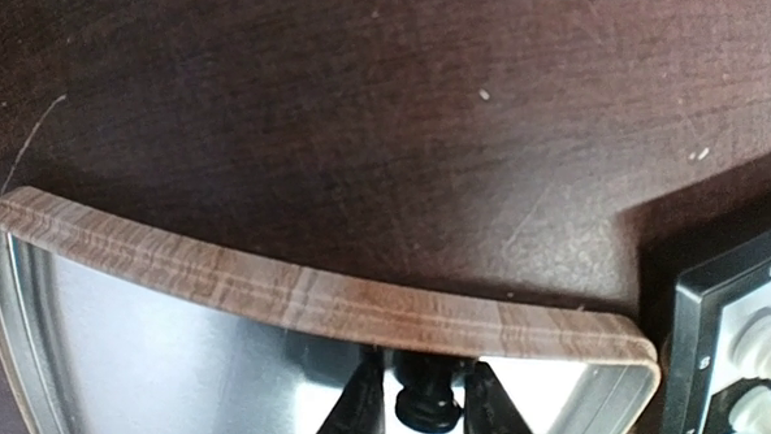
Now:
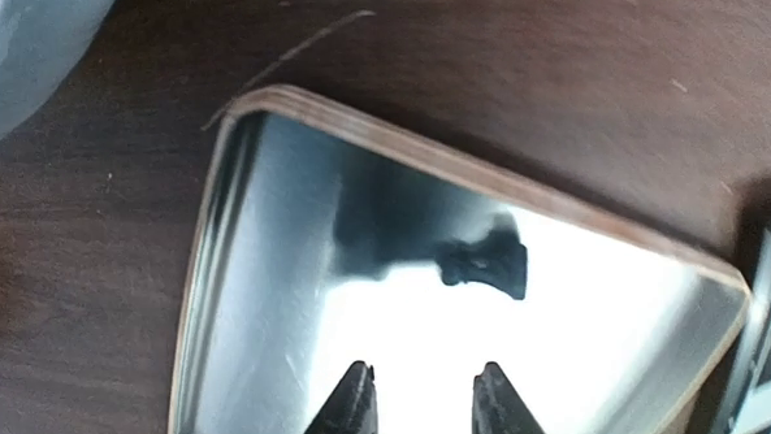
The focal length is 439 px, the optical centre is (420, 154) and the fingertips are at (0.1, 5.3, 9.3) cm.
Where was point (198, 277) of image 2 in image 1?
[31, 395]
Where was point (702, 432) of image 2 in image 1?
out of view
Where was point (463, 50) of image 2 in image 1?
[154, 118]
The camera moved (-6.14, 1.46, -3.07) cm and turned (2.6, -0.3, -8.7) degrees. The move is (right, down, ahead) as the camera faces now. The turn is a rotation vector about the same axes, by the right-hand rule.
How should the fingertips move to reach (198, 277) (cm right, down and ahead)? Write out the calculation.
In image 1: (31, 395)
Lens distortion: too large to triangulate
Depth by eye: about 11.9 cm
Right of the camera: about -6.8 cm
Down from the camera: about 3.8 cm
From the fingertips = (right, down, depth) - fingertips = (-6.8, 3.8, 11.9) - (0.1, 5.3, 9.3) = (-6.9, -1.5, 2.6) cm
Would the fingertips close on that exact spot? no
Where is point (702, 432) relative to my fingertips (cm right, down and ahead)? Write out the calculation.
In image 1: out of view, so can't triangulate
Depth by eye: about 13.3 cm
Right of the camera: about 11.9 cm
Down from the camera: about 11.7 cm
From the fingertips = (right, down, depth) - fingertips = (11.9, 11.7, 13.3) - (0.1, 5.3, 9.3) = (11.8, 6.4, 4.0) cm
Would the fingertips close on that exact spot? no
